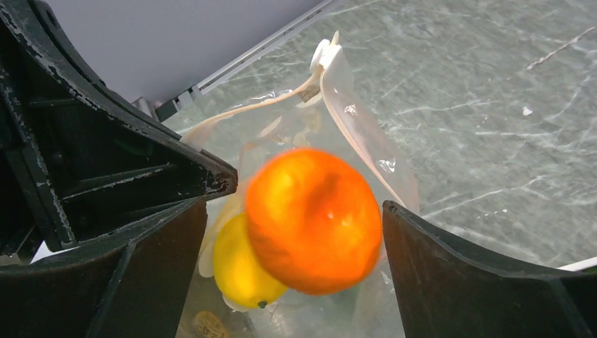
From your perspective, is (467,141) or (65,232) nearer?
(65,232)

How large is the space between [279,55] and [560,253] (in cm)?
45.7

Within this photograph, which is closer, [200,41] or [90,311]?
[90,311]

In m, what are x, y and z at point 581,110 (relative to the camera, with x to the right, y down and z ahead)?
(0.340, -0.070, 0.371)

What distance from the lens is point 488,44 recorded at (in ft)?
1.413

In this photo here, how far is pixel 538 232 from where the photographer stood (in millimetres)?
334

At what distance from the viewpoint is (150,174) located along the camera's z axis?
14.8 centimetres

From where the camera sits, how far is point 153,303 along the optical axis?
0.098 metres

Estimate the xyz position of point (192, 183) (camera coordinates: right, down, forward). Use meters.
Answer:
(-0.059, 0.008, 0.160)

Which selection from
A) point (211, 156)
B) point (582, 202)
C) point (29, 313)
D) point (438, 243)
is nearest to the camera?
point (29, 313)

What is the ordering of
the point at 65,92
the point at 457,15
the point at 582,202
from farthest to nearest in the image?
the point at 457,15 → the point at 582,202 → the point at 65,92

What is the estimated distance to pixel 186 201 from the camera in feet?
0.449

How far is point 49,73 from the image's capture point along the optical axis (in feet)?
0.364

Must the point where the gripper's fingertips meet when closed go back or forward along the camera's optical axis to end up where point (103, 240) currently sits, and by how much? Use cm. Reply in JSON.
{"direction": "back", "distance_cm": 5.7}

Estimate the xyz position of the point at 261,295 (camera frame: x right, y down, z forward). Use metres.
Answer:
(-0.030, 0.089, 0.213)

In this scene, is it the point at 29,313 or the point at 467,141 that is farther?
the point at 467,141

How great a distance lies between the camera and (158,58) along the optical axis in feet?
1.617

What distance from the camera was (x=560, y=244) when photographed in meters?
0.326

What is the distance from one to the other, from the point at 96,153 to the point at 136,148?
1.6 cm

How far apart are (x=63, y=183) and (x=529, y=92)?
0.486m

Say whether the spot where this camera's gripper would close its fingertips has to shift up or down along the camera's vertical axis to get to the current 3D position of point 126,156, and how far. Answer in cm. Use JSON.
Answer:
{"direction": "up", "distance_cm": 2.4}

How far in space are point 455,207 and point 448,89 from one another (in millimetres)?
166

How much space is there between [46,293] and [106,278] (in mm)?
18

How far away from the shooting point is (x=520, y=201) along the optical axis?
35.0 cm

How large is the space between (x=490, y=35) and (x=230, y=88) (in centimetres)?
40.0

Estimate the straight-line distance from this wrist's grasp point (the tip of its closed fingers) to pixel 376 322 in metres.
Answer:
0.258

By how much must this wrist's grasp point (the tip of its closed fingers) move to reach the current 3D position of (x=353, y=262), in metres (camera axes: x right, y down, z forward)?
(0.031, 0.029, 0.005)
